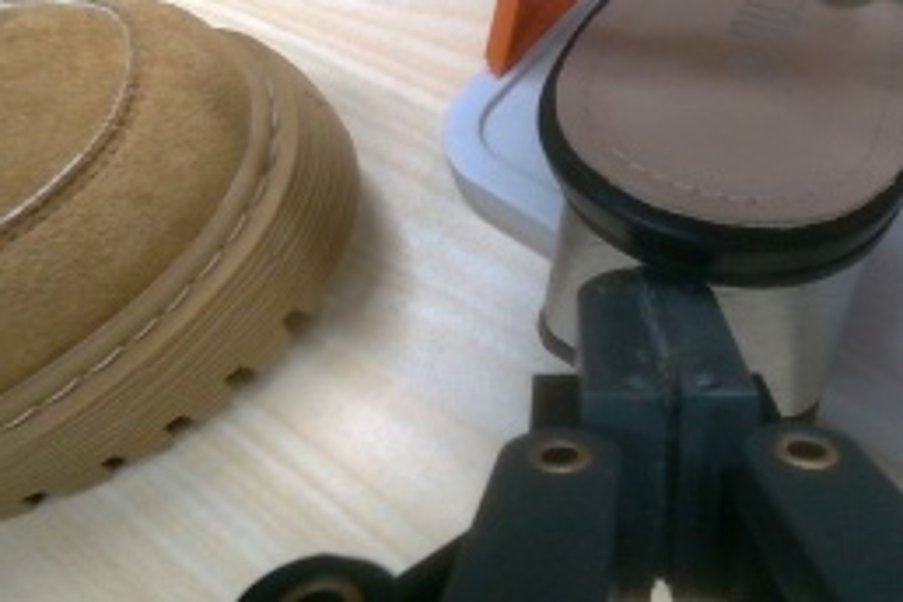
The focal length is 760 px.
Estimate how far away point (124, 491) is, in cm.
16.7
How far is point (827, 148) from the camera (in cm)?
9.1
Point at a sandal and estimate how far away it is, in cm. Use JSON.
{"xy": [736, 103], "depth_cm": 9.6}
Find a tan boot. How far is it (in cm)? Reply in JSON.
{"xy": [92, 176], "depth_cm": 13.4}
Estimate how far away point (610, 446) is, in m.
0.07
